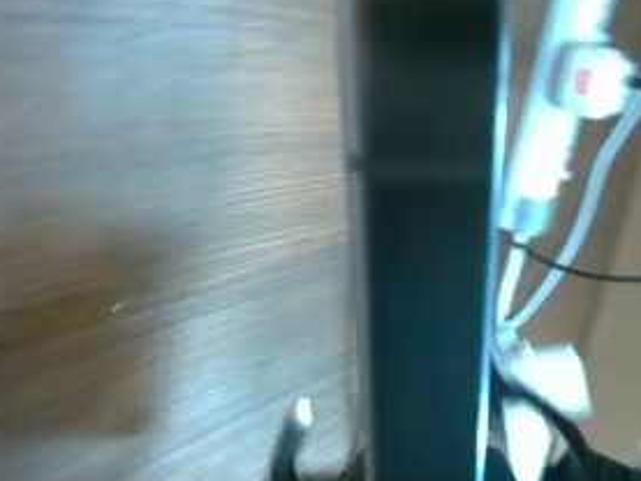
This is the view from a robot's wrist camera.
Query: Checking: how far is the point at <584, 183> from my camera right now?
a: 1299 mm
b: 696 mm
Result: b
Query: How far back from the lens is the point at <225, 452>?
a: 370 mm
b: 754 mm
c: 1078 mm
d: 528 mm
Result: a
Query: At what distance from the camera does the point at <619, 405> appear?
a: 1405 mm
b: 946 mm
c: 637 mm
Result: b
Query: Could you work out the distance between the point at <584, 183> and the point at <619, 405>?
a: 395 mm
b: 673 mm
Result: a
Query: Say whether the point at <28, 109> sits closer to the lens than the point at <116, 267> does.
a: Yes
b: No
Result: a
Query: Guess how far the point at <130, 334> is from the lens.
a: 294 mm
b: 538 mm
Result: a
